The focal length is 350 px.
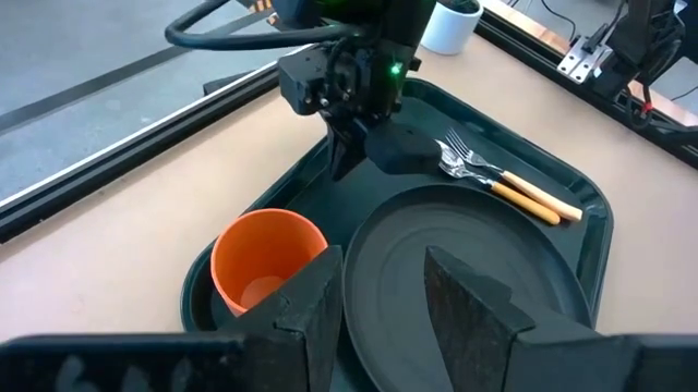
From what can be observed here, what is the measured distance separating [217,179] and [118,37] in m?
1.80

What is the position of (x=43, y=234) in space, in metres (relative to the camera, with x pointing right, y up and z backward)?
(-0.284, -0.033, -0.320)

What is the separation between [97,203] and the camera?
346 millimetres

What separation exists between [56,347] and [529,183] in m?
0.49

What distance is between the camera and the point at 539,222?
443 mm

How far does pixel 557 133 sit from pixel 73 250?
25.44 inches

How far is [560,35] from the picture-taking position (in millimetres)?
711

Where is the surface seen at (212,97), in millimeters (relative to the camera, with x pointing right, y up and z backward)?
(-172, 126, -433)

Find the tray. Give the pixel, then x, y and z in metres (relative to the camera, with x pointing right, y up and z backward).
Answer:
(338, 211), at (-0.015, -0.014, -0.399)

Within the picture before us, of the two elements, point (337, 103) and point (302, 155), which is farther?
point (302, 155)

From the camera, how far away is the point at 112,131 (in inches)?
54.44

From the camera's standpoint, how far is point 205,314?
12.24 inches

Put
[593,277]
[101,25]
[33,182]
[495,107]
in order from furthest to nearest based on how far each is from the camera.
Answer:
[101,25], [33,182], [495,107], [593,277]

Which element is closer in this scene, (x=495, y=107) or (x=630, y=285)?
(x=630, y=285)

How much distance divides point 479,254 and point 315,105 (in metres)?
0.26

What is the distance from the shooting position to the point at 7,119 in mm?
1327

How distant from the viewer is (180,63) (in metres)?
1.66

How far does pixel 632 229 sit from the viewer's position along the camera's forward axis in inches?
18.75
